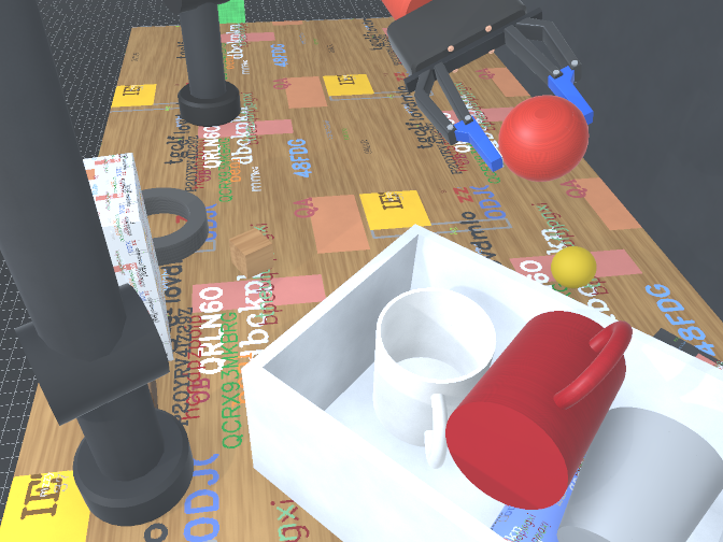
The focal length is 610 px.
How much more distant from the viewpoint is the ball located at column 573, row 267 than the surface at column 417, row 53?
roughly 9.7 cm

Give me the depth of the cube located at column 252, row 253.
roughly 60.6 cm

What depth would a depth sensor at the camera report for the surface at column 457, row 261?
roughly 48.8 cm

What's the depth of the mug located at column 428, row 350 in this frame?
roughly 52.4 cm

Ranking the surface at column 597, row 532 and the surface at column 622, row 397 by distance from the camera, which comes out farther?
the surface at column 622, row 397

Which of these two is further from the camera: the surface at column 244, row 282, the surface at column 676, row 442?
the surface at column 244, row 282

